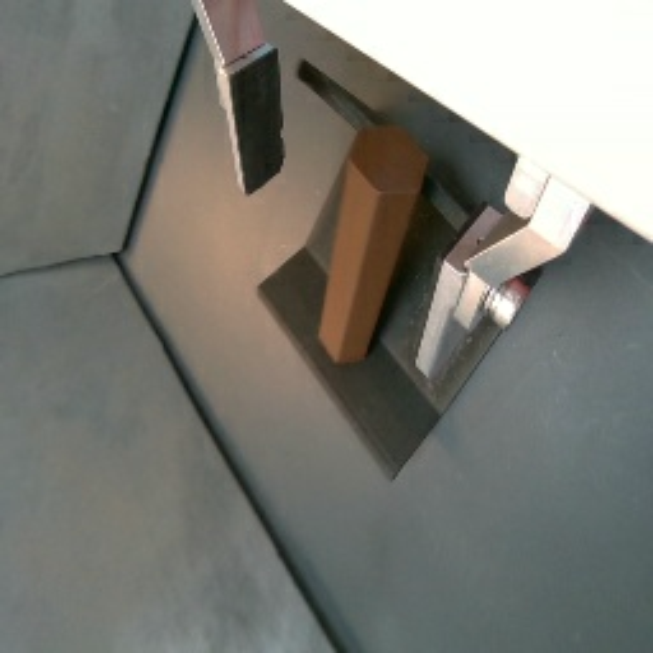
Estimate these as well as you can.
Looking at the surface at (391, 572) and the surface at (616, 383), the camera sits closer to the surface at (616, 383).
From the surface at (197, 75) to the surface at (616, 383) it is 0.323 m.
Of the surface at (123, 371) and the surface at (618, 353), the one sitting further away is the surface at (123, 371).
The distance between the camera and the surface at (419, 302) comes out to 0.227 m.
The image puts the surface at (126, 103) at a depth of 0.332 m.
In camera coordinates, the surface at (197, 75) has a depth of 0.319 m.
